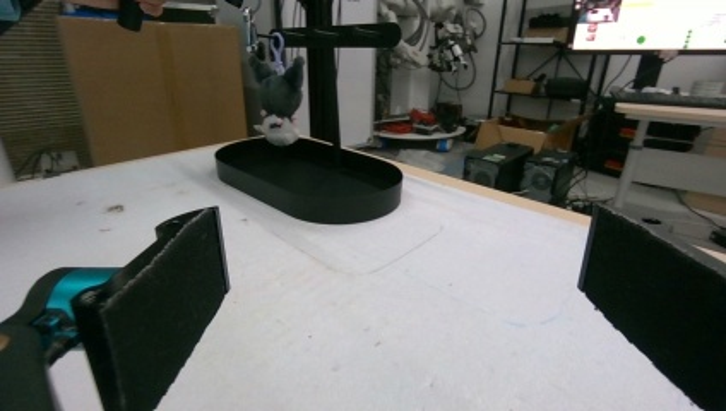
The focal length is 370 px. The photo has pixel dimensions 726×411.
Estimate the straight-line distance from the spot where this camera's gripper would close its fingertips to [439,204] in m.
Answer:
0.339

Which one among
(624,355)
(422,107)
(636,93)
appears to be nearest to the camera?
(624,355)

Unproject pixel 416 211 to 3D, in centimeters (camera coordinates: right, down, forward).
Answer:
(6.3, 0.6, 42.4)

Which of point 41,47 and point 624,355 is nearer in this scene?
point 624,355

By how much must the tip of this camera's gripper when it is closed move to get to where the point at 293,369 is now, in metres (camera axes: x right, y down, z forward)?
(-0.049, 0.087, 0.105)

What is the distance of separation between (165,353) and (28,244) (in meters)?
0.396

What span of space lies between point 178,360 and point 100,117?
2041 millimetres

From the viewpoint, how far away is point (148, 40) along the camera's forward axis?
5.668ft

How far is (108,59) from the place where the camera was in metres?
1.650

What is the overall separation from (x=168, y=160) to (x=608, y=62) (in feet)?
9.870

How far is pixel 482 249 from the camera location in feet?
1.138

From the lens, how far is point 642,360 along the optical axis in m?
0.224

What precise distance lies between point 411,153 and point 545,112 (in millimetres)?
1142

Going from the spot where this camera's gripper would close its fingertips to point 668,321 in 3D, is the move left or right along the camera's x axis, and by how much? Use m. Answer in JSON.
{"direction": "right", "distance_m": 0.050}

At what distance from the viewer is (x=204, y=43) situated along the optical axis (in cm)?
191.1

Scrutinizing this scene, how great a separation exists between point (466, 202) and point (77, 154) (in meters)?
2.283

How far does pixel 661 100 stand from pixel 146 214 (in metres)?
1.503

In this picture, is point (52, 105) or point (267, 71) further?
point (52, 105)

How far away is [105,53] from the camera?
1636 millimetres

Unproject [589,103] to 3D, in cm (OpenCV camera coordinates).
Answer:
(164.9, -74.3, 266.8)

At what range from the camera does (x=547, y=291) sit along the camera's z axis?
0.287 m

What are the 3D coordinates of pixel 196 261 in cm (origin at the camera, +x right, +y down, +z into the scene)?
(-3.5, 1.1, 7.8)

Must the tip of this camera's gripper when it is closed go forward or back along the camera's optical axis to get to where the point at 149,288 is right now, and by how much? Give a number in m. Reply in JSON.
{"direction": "back", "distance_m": 0.050}

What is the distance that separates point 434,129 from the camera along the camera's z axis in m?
3.004

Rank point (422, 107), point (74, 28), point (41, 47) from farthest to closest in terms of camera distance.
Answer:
point (422, 107) → point (41, 47) → point (74, 28)

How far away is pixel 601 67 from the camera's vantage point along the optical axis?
104.41 inches

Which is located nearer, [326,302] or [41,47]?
[326,302]
